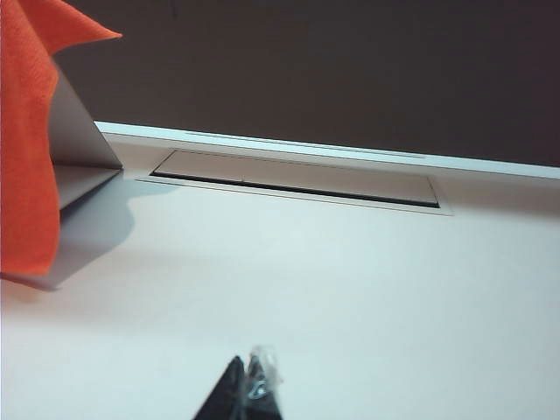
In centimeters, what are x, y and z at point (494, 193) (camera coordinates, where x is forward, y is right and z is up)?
(53.6, 28.1, 2.0)

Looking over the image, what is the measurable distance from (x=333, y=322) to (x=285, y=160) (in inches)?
12.72

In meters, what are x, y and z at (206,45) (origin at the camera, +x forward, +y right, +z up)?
(0.551, -0.109, 0.224)

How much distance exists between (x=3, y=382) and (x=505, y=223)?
497 millimetres

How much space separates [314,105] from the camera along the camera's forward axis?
57.3 centimetres

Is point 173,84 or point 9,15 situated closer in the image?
point 9,15

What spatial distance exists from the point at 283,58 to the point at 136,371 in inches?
17.00

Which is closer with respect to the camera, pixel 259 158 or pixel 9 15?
pixel 9 15

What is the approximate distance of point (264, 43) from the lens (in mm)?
539

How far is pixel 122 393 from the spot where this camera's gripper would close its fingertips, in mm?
195

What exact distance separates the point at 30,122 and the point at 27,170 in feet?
0.133

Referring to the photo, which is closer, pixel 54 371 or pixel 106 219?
pixel 54 371

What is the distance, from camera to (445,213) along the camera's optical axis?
479mm

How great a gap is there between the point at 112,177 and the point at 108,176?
12 millimetres

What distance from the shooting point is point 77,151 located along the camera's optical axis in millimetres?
493

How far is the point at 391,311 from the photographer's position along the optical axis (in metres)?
0.329

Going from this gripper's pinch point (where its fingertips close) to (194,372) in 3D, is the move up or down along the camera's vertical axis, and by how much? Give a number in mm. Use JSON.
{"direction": "down", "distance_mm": 72}

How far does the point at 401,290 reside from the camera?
1.156ft

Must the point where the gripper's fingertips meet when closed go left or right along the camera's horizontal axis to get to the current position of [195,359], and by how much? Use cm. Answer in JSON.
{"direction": "left", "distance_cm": 5.3}

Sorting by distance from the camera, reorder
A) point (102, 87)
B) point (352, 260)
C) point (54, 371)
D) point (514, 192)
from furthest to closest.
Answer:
point (102, 87)
point (514, 192)
point (352, 260)
point (54, 371)

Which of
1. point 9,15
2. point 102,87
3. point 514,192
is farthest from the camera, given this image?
point 102,87

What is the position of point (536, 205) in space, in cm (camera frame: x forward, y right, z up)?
(51.5, 32.4, 0.5)

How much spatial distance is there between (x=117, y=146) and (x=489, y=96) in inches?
21.01

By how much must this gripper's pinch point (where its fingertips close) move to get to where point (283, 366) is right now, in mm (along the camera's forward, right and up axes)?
(179, 8, -71)

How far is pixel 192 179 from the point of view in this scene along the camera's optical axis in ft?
1.699

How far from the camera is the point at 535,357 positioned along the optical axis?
29.5 centimetres

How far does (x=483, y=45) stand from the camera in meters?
0.507
